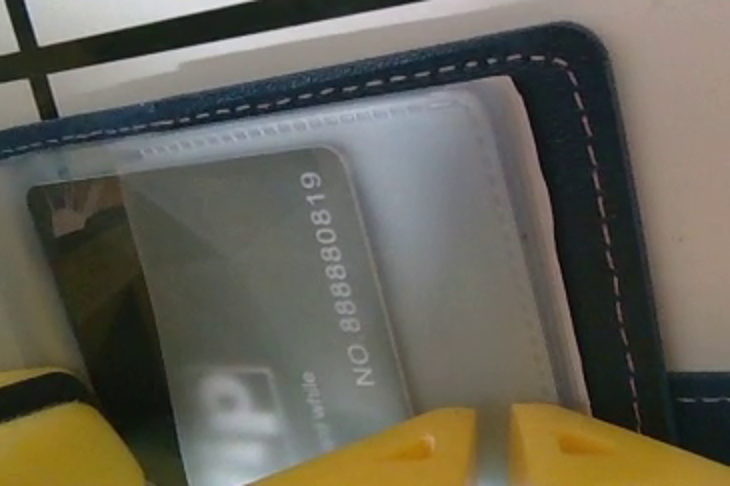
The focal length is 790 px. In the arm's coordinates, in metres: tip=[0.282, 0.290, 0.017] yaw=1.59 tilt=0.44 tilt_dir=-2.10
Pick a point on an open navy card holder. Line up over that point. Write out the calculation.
Open navy card holder: pixel (601, 209)
Spot straight below the gripper: (499, 444)
Gap right in the picture ≈ 0.012 m
Gap up in the picture ≈ 0.030 m
Picture right, in the arm's axes = (cos(yaw), sin(yaw)) = (cos(1.59), sin(1.59)) = (-0.019, 1.000)
Picture up, in the arm's axes = (-sin(yaw), cos(yaw)) = (-1.000, -0.019)
Move = gap right × picture right + gap up × picture up = 0.012 × (-0.019, 1.000) + 0.030 × (-1.000, -0.019) = (-0.030, 0.011) m
New position = tip + move = (0.282, 0.290) + (-0.030, 0.011) = (0.252, 0.301) m
Length of the move = √((-0.030)² + 0.011²) = 0.032 m
Already lined up (within 0.02 m)? 0.032 ≥ 0.02, so no
